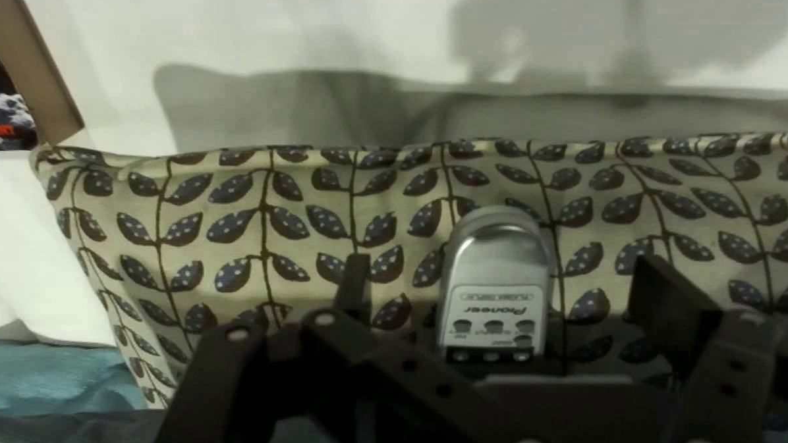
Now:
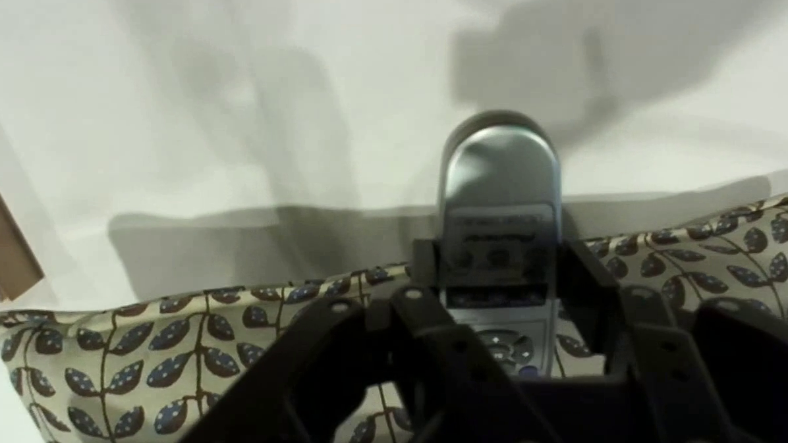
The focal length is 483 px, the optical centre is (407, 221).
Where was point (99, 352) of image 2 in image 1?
[154, 199]
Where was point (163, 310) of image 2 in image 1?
[222, 162]
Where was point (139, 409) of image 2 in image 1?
[198, 263]
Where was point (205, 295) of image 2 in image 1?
[269, 151]
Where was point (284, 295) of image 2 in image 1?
[356, 160]
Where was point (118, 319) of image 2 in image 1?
[173, 167]
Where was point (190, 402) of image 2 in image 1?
[254, 262]
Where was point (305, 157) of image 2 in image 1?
[382, 10]
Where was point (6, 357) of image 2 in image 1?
[51, 196]
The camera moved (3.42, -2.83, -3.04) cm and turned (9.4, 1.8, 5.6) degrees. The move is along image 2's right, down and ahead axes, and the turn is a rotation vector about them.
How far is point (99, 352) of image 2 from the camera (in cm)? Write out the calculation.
Same point in image 1: (154, 199)
Lens distortion: small
With the camera's turn undone = (154, 199) rotated by (-9.4, -1.8, -5.6) degrees = (135, 305)
Parallax in y = 305 - 352 = -47 px
Pixels from centre = 305 - 221 = 84 px
Depth = (focal length * move down - pixels from centre * move ahead) / parallax = (483 * (-2.83) - 84 * (-3.04)) / (-47) = (-1366.89 - (-255.36)) / (-47) = -1111.53 / (-47) = 23.6 cm
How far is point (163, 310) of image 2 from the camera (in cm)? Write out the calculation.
Same point in image 1: (222, 162)
Lens distortion: small
With the camera's turn undone = (222, 162) rotated by (-9.4, -1.8, -5.6) degrees = (204, 260)
Parallax in y = 260 - 310 = -50 px
Pixels from centre = 260 - 221 = 39 px
Depth = (focal length * move down - pixels from centre * move ahead) / parallax = (483 * (-2.83) - 39 * (-3.04)) / (-50) = (-1366.89 - (-118.56)) / (-50) = -1248.33 / (-50) = 25.0 cm
